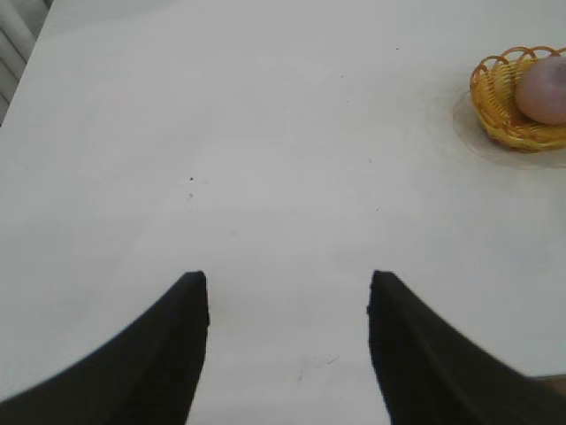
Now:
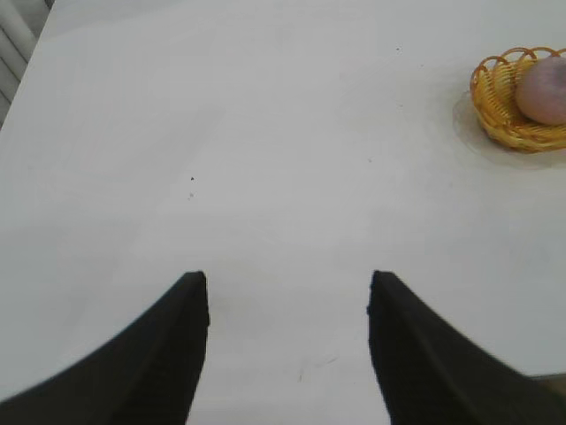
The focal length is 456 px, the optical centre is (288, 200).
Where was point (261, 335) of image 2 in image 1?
[261, 336]
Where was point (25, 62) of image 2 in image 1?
[23, 62]
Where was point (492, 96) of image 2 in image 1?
[491, 95]
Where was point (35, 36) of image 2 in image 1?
[34, 36]
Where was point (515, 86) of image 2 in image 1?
[515, 85]
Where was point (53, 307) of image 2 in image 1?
[52, 308]
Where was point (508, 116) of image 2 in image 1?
[507, 116]
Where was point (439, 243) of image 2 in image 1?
[439, 243]
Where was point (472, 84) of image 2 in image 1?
[472, 84]
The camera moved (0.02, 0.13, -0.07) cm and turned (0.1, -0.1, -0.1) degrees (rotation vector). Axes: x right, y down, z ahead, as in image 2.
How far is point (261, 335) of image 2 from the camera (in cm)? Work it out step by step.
Match in image 1: (261, 336)
Lens distortion: small
Corrected for the turn = (261, 336) rotated by (-0.1, 0.1, 0.1) degrees = (262, 337)
Shift in y = 337 - 335 = 2 px, too small to triangulate
Depth by eye ≈ 34.3 cm
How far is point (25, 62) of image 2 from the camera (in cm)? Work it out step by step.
Match in image 1: (23, 62)
Lens distortion: small
Corrected for the turn = (23, 62) rotated by (-0.1, 0.1, 0.1) degrees = (24, 63)
Shift in x = 24 - 25 = -1 px, too small to triangulate
Depth by eye ≈ 62.3 cm
